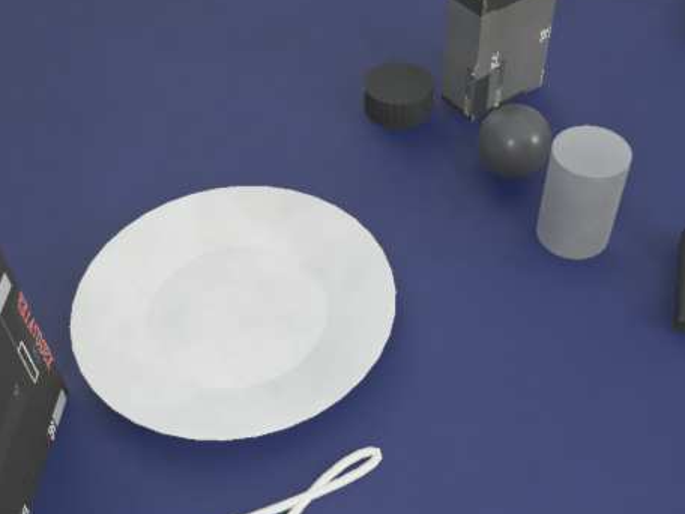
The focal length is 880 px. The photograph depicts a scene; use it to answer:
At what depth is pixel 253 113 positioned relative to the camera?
734 millimetres

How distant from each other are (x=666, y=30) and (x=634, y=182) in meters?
0.210

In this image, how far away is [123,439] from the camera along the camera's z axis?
53.1cm

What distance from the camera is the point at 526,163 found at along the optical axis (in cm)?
63.7

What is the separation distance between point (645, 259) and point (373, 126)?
0.787 ft

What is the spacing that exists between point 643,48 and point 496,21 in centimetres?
19.4

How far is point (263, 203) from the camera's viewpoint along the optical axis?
64.0cm

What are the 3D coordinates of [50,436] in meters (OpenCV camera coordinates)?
(-0.174, 0.107, 0.527)

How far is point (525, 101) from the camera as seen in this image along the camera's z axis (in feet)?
2.405

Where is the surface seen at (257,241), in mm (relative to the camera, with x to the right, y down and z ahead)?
(-60, -11, 629)

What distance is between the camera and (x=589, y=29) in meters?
0.799

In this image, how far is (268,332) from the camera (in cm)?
57.6

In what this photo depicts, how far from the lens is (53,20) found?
0.835 metres
